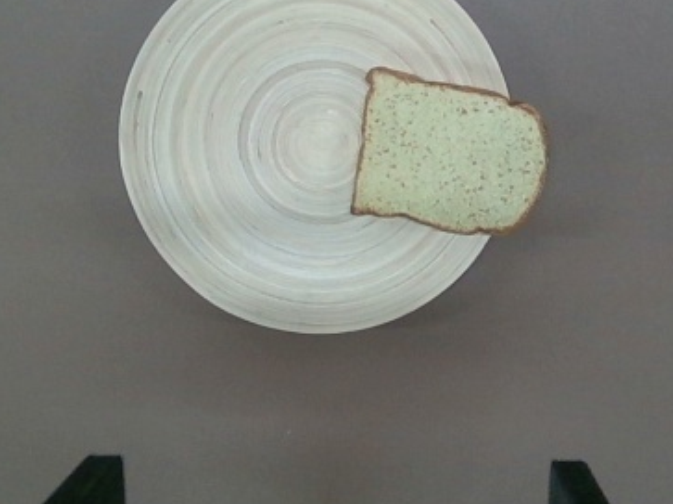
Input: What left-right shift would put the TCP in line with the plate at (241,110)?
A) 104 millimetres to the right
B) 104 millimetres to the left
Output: B
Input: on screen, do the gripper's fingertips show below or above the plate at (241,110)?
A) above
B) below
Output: B
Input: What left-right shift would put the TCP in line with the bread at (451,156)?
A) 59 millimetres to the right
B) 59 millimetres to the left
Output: A
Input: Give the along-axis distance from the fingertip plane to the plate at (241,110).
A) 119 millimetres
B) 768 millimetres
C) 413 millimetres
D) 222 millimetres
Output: C
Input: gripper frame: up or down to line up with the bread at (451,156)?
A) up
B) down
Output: A
